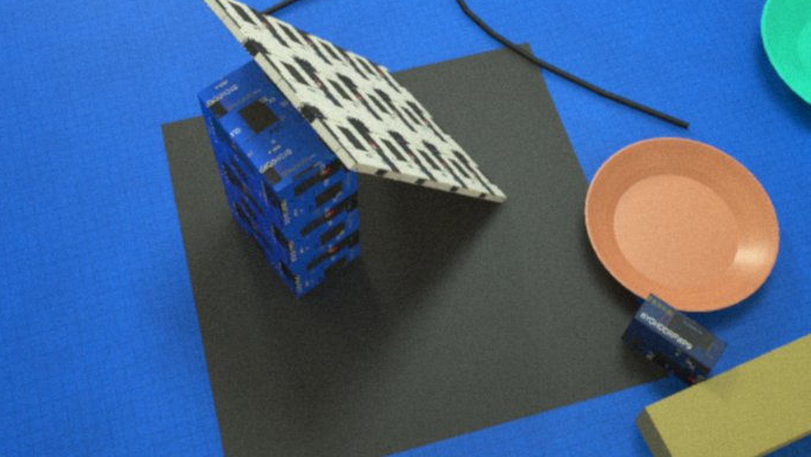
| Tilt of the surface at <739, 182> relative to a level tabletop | 36° |
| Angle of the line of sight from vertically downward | 25° |
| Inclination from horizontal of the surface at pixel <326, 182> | 90° |
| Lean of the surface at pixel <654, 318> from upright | 90° |
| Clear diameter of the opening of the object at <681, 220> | 13 cm |
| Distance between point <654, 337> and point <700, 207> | 12 cm |
